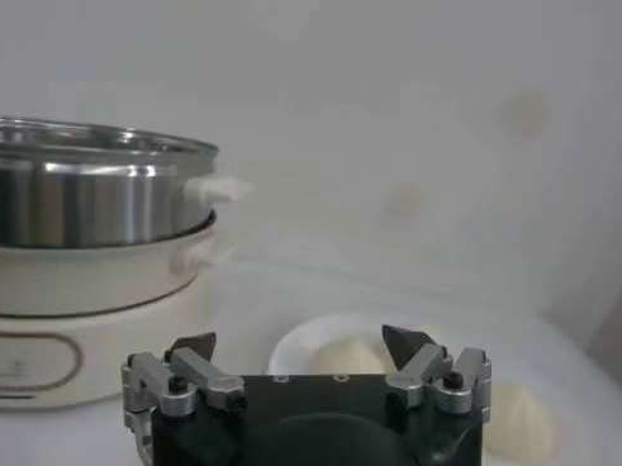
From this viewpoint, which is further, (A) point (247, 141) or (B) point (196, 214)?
(A) point (247, 141)

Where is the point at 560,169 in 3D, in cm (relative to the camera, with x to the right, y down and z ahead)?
(38.0, -9.7, 66.3)

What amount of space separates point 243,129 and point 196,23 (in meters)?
0.19

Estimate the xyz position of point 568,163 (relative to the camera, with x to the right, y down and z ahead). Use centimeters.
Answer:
(39.0, -10.5, 66.1)

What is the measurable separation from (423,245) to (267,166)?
0.960 ft

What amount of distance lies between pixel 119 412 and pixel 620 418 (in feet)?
2.00

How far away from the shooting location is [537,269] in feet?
2.29

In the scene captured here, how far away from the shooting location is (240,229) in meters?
0.74

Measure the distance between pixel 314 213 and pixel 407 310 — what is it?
9.18 inches

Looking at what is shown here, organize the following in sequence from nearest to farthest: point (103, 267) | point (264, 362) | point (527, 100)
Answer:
point (103, 267), point (264, 362), point (527, 100)

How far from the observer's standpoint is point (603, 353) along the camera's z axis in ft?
2.34

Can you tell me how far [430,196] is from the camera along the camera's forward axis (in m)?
0.69

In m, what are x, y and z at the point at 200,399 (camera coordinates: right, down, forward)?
(-0.041, 0.061, 0.149)

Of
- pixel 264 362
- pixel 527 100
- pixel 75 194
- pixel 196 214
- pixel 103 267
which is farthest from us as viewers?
pixel 527 100

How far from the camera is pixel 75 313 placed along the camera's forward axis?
0.32 metres

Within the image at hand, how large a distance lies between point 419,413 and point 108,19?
79.9 cm

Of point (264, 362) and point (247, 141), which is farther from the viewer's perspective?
point (247, 141)

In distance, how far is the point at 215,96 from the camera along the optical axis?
701 mm

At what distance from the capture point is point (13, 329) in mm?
295

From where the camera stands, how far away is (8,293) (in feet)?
0.94

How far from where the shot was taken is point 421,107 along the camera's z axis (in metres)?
0.67

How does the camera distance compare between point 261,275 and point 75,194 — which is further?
point 261,275

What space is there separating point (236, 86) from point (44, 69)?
1.191 ft
